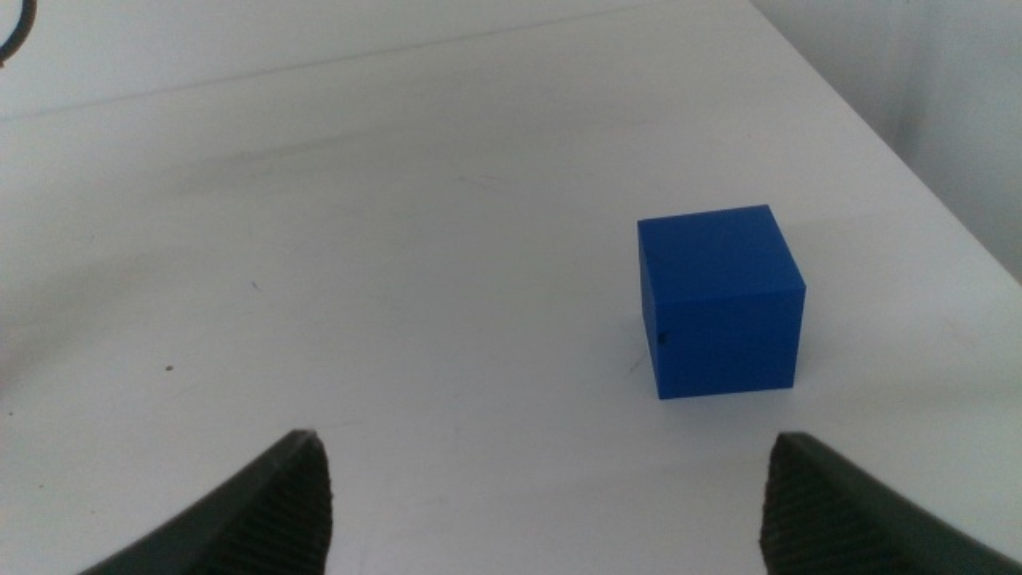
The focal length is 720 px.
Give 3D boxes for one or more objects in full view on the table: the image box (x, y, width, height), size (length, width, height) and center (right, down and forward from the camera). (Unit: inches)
blue cube: [637, 206, 169, 193], [2.0, 1.8, 2.1], [3.0, 0.3, 10.9] in

